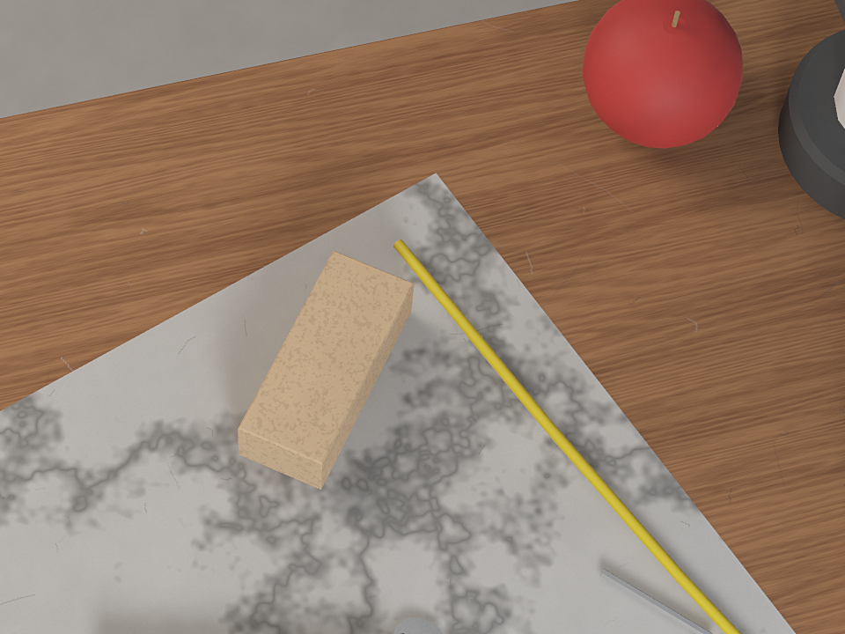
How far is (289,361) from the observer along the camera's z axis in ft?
3.429

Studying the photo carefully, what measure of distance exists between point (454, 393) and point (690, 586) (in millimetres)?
147

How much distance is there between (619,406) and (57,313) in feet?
0.908

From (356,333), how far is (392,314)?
0.065ft

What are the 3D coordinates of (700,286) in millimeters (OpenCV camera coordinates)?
(139, -15, 1112)

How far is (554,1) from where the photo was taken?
2.097 meters

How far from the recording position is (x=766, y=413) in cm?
108.0

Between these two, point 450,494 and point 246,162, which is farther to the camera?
point 246,162

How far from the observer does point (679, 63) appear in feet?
3.576

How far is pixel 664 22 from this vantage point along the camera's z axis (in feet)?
3.597

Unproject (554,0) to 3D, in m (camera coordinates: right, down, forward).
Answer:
(0.125, -0.298, 2.097)

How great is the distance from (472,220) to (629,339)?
101mm

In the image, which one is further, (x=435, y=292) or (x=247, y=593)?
(x=435, y=292)

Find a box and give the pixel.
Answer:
(326,370)

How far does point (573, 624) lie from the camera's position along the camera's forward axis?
102.2 cm

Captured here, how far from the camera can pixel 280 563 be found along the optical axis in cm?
102.8

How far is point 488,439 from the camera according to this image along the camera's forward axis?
1065mm

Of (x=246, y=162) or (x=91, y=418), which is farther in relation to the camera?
(x=246, y=162)
